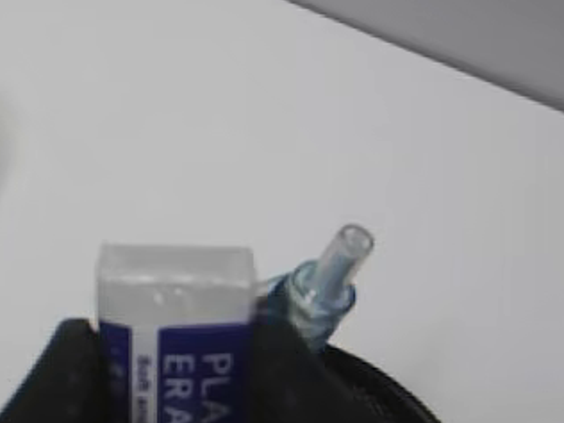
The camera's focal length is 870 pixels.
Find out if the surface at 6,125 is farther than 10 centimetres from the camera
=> Yes
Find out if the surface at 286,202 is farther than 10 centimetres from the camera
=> Yes
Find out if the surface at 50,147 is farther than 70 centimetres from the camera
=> No
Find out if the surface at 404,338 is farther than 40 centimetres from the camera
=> No
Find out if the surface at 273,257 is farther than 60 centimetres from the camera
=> No
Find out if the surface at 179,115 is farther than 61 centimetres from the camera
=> No
